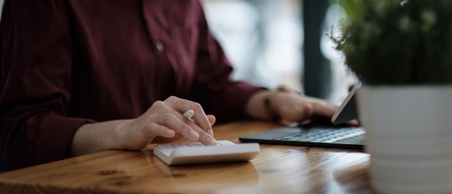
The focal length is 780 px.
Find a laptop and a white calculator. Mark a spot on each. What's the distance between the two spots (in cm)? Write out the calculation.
Laptop: pixel (319, 131), depth: about 146.7 cm
White calculator: pixel (205, 152), depth: about 111.8 cm
Gap in the image plane: about 20.6 cm
Depth gap = 146.7 - 111.8 = 34.9 cm
Distance = sqrt(gap in the image plane^2 + depth gap^2) = sqrt(20.6^2 + 34.9^2) = 40.5 cm
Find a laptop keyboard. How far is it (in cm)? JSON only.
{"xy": [323, 135], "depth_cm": 138.6}
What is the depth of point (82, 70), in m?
1.581
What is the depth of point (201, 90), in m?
1.926
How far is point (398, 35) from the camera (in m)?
0.944
